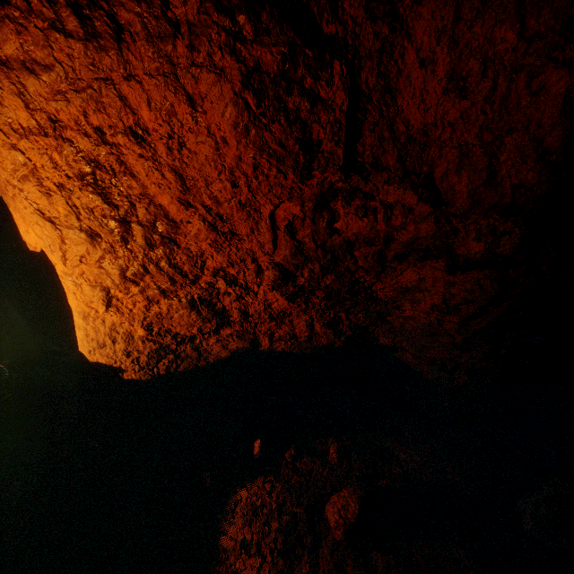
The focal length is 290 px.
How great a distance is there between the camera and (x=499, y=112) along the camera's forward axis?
112cm

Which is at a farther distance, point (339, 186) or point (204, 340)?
point (204, 340)

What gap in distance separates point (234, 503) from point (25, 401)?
6.16 ft

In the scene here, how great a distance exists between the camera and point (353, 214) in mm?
1756

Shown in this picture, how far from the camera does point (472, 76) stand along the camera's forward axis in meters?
1.13

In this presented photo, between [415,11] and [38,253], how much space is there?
347 centimetres

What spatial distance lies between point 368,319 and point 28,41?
2.64 meters

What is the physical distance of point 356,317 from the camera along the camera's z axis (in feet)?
7.80

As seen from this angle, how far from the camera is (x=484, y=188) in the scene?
1.31 m

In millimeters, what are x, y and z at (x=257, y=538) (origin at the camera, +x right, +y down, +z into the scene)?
(-207, 1789, 2041)

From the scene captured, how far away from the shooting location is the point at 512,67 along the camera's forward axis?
3.36 feet

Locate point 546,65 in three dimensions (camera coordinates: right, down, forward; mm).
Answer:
(864, -736, 956)

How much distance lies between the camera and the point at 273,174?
5.28ft

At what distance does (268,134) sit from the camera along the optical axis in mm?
1459

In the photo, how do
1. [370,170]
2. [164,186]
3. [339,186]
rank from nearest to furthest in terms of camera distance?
[370,170] < [339,186] < [164,186]

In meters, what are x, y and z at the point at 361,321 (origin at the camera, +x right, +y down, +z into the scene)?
(0.63, 0.29, 2.42)

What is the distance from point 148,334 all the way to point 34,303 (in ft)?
6.36

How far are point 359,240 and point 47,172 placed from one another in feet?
6.72

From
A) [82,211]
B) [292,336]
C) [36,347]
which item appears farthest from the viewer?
[36,347]

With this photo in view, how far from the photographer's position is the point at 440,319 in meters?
2.06

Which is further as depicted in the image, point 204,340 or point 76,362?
point 76,362

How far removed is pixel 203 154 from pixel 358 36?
926mm
